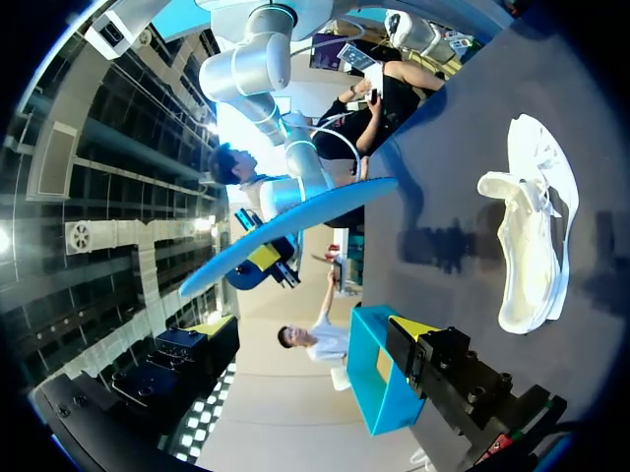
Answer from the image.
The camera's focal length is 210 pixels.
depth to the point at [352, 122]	124 centimetres
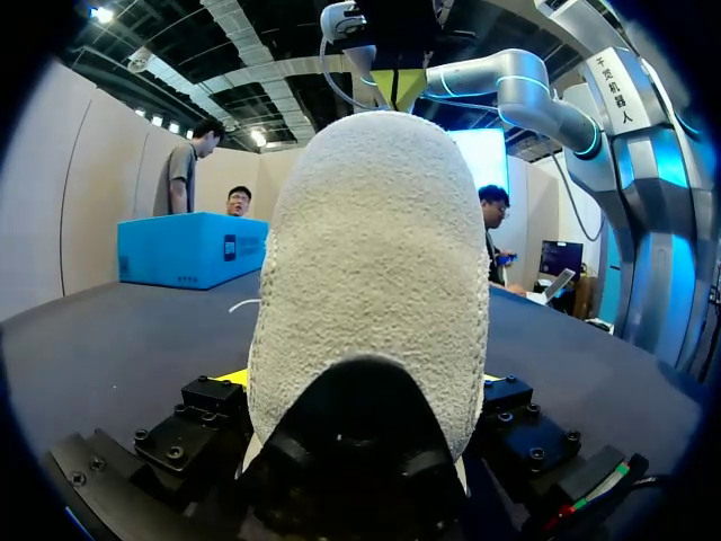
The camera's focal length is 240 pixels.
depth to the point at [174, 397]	10 centimetres
